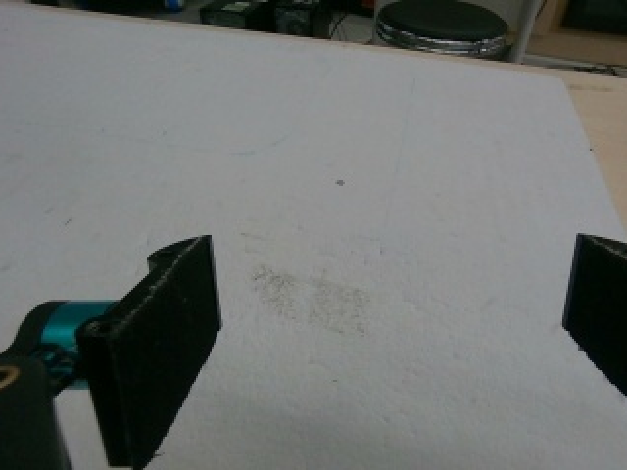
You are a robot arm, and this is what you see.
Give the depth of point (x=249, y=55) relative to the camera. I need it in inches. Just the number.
14.5

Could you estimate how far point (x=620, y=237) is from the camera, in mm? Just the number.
202

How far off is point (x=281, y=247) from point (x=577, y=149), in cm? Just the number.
20.5

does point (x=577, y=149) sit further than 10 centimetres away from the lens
Yes

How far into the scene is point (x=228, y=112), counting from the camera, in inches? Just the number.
11.4

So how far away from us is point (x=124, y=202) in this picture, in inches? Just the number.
8.6

